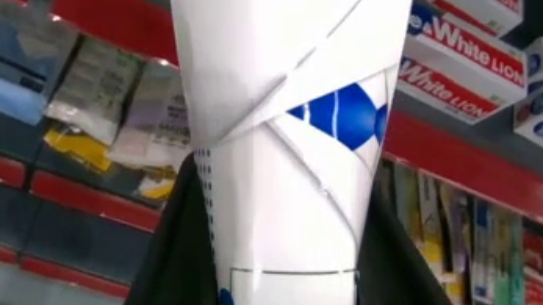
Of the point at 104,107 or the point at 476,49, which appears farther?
the point at 104,107

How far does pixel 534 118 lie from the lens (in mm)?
452

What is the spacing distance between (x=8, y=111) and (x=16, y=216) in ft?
1.31

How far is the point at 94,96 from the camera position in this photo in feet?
2.30

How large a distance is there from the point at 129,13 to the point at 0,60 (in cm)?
41.5

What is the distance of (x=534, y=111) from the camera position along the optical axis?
454 mm

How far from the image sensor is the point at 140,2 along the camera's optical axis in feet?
1.13

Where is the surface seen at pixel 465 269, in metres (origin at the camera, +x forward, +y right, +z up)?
(0.922, 0.334, -0.209)

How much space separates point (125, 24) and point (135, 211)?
41.2cm

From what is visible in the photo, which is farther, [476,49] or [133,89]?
[133,89]

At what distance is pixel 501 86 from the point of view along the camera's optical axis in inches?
15.77

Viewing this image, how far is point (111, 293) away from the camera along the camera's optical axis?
1.03 m

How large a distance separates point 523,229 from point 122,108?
0.79 meters

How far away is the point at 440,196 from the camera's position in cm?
92.8

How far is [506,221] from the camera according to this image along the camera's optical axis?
1.01 meters

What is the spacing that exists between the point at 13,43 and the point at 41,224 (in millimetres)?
457

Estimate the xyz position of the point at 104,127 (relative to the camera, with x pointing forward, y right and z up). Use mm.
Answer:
(693, -236, 33)

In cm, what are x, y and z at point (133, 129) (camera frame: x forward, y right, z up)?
(69.7, -19.5, 3.0)

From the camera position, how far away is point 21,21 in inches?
27.38

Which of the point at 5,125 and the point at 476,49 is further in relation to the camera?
the point at 5,125

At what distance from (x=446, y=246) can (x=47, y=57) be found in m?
0.71
